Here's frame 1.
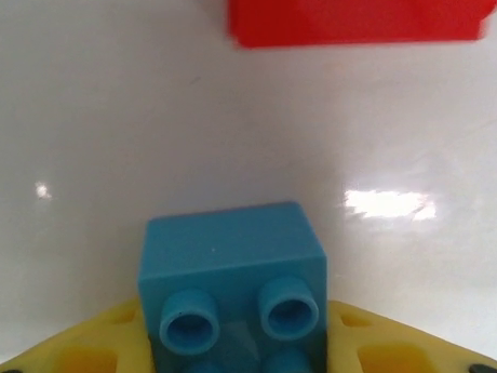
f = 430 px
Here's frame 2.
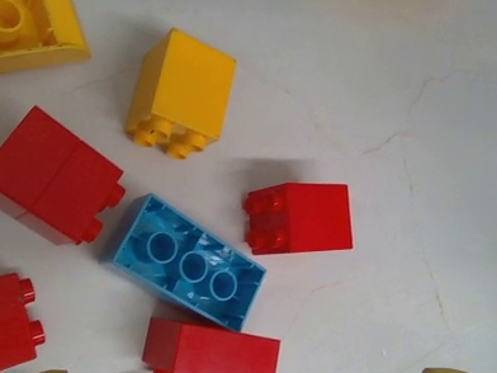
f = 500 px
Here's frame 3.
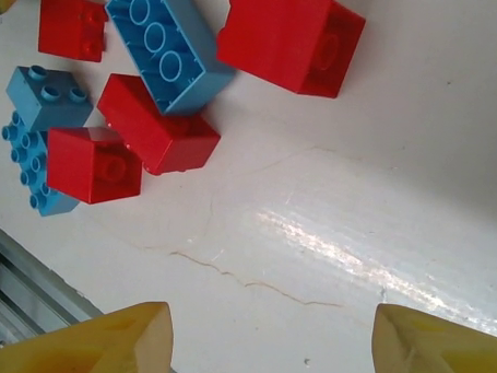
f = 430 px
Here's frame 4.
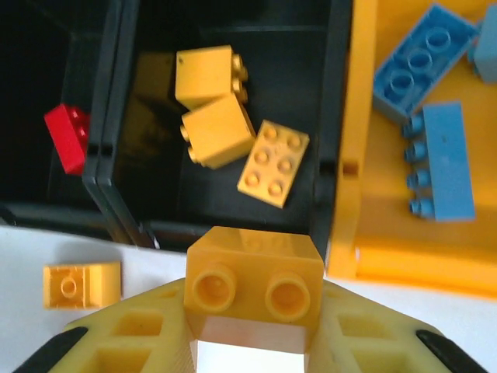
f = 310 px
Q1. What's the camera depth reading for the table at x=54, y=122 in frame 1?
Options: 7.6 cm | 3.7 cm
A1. 7.6 cm

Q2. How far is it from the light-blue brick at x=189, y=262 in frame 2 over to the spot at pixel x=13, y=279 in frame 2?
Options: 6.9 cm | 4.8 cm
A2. 6.9 cm

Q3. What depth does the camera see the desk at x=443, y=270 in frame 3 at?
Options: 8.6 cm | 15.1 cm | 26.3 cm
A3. 15.1 cm

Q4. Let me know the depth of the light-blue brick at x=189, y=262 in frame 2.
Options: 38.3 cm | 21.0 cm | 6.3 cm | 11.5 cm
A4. 21.0 cm

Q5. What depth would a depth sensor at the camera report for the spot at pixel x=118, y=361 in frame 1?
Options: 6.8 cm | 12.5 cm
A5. 6.8 cm

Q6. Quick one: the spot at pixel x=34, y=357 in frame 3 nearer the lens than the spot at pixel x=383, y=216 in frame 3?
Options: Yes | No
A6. Yes

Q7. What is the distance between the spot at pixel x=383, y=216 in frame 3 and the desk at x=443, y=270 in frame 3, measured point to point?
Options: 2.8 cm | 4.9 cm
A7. 2.8 cm

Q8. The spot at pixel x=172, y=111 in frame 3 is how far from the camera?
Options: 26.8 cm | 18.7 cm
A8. 18.7 cm

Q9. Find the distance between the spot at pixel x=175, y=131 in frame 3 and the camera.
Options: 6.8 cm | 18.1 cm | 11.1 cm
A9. 18.1 cm

